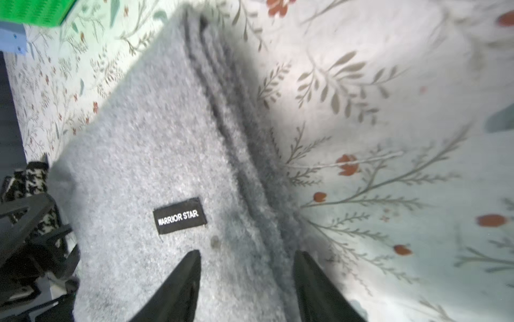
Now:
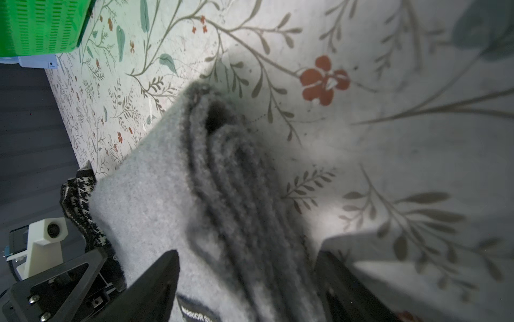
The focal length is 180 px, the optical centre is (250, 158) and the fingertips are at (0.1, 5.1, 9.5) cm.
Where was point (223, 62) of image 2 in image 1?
[211, 4]
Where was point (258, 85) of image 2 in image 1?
[237, 15]
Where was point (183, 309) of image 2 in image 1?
[159, 220]
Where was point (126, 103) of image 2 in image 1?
[110, 67]
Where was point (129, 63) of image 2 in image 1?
[120, 28]
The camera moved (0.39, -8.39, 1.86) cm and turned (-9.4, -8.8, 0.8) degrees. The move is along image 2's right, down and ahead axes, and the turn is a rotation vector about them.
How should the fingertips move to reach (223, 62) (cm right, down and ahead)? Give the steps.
Match in image 1: (211, 4)
Lens distortion: small, but non-square pixels can throw off triangulation
Depth by eye: about 11.1 cm
Right of the camera: about -1.6 cm
Down from the camera: about -5.5 cm
From the fingertips = (right, down, depth) - fingertips = (-1.6, -5.5, 11.1) - (0.1, 5.1, 9.5) = (-1.7, -10.6, 1.6) cm
If I closed now, would that point be between the fingertips? no
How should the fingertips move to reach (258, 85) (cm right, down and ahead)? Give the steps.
Match in image 1: (237, 15)
Lens distortion: small, but non-square pixels can throw off triangulation
Depth by eye: about 9.9 cm
Right of the camera: about 0.5 cm
Down from the camera: about -3.8 cm
From the fingertips = (right, down, depth) - fingertips = (0.5, -3.8, 9.9) - (0.1, 5.1, 9.5) = (0.4, -8.9, 0.4) cm
If I closed now, would that point be between the fingertips? no
